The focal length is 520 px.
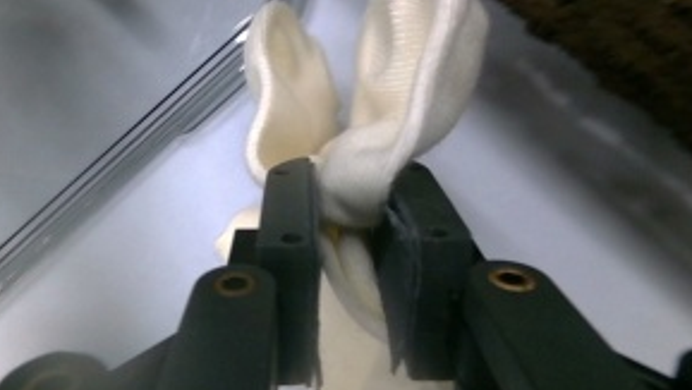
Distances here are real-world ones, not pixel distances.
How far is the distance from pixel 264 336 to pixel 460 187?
0.110 m

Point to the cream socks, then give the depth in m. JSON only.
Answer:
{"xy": [367, 123], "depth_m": 0.099}

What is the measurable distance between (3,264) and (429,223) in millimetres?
158

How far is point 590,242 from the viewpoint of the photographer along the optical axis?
0.151 meters

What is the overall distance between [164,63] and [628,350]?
0.169 meters

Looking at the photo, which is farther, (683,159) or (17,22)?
(17,22)

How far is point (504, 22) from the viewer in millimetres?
171

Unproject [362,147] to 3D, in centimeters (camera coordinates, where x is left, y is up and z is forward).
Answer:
(-0.3, 0.9, 9.5)

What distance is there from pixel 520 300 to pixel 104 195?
0.483 feet

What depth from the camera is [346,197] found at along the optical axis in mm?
96

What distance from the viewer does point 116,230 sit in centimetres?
16.8

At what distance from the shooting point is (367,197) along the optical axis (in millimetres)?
95

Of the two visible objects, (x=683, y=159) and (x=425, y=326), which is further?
(x=683, y=159)

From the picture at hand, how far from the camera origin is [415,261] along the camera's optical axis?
78mm

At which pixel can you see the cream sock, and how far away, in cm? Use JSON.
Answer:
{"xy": [391, 87], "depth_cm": 9.5}

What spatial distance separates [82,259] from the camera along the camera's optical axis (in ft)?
0.547

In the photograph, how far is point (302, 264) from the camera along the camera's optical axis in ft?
0.243

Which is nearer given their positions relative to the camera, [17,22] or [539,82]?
[539,82]

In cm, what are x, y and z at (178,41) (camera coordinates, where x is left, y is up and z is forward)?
(6.2, 5.6, 18.4)
